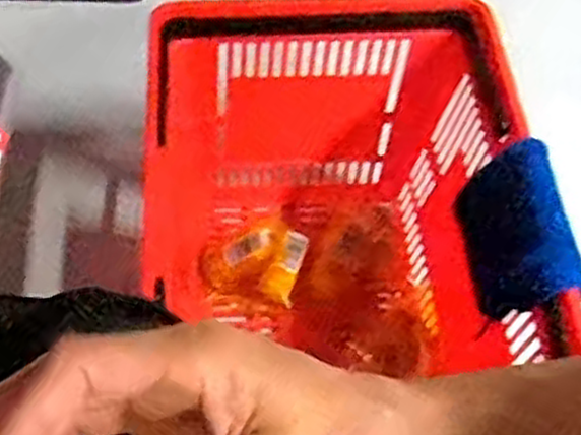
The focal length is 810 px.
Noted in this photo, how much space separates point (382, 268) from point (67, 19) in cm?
59.1

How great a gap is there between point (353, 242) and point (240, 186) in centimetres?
14.4

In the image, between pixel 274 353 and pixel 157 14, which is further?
pixel 157 14

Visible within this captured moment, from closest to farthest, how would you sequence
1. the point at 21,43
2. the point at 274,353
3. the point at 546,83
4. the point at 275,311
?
the point at 274,353
the point at 275,311
the point at 21,43
the point at 546,83

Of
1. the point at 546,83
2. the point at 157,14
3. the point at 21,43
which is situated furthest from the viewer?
the point at 546,83

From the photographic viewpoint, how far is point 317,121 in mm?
899

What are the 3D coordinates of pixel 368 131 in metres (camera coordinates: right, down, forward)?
(0.082, -0.091, 0.917)

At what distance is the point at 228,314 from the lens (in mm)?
875

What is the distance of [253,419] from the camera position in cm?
25.8

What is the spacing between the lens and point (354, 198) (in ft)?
3.145

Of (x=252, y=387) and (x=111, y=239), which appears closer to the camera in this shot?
(x=252, y=387)

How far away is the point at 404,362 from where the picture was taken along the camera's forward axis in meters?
0.771

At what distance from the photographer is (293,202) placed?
95.6 cm

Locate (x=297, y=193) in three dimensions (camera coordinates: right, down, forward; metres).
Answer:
(0.006, -0.026, 0.951)

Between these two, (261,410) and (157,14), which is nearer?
(261,410)

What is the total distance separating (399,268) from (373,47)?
23.6 cm

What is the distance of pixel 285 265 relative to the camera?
85.7cm

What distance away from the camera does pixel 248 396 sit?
258 mm

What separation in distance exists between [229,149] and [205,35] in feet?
0.472

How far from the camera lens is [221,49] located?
814 millimetres

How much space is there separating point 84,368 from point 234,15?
1.943 feet

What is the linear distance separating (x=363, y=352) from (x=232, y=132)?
0.280 metres

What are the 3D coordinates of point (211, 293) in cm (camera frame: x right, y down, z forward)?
(-8.4, 8.1, 86.6)
